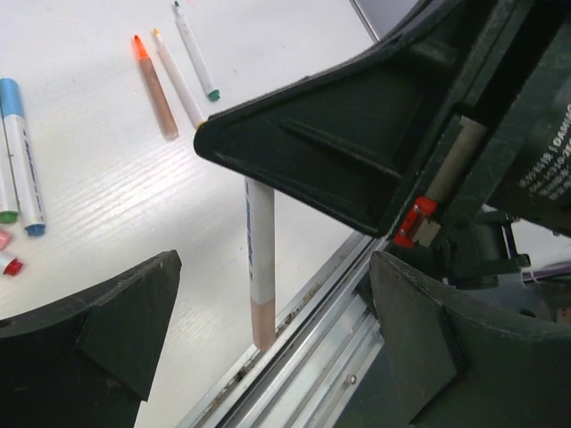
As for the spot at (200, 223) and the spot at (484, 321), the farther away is the spot at (200, 223).
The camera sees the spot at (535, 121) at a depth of 0.104 metres.
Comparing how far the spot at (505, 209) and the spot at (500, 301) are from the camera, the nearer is the spot at (505, 209).
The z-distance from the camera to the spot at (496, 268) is 0.356 metres.
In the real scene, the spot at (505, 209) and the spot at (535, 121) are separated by 0.043 metres, point to point.
